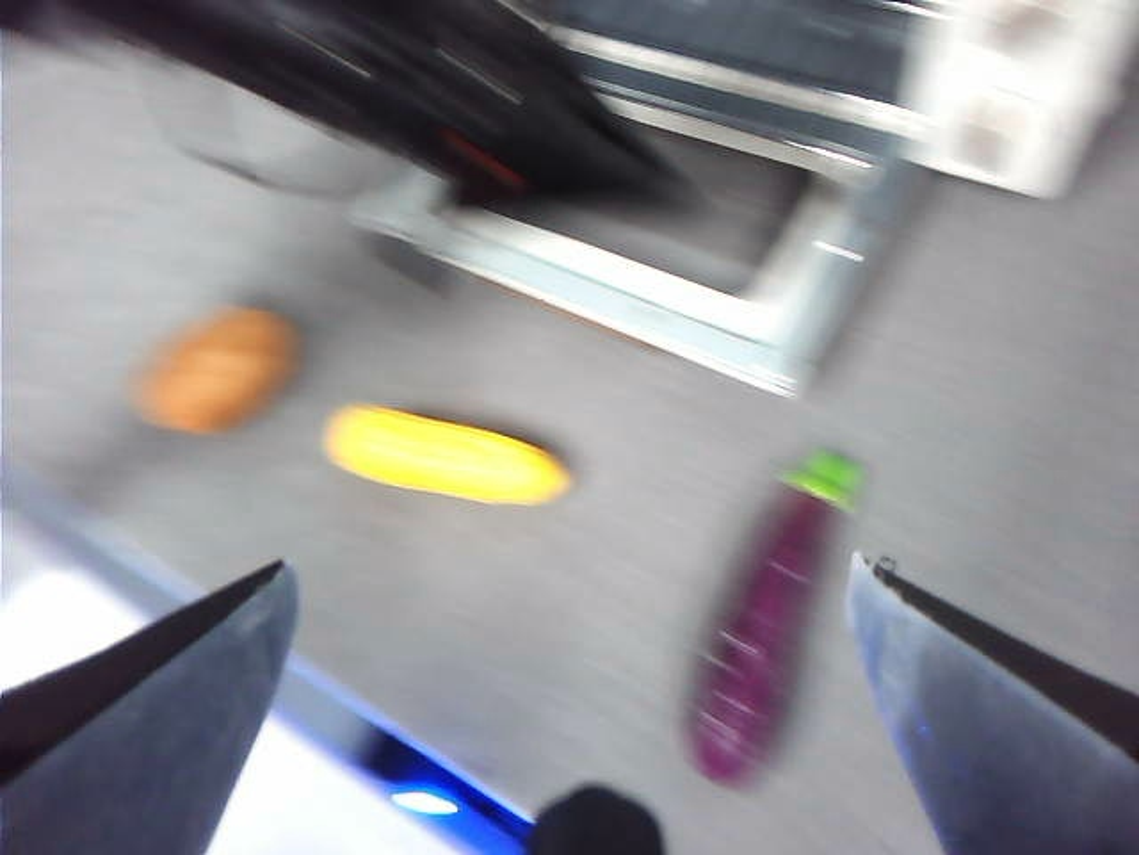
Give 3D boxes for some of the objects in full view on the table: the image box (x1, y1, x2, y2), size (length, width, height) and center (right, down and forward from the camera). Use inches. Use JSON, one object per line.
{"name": "yellow toy vegetable", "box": [324, 404, 571, 504], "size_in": [6.7, 1.6, 1.5], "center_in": [-3.2, 0.7, 18.6]}
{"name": "brown potato", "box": [135, 308, 297, 433], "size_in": [3.9, 2.1, 2.2], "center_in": [-8.5, -1.1, 20.4]}

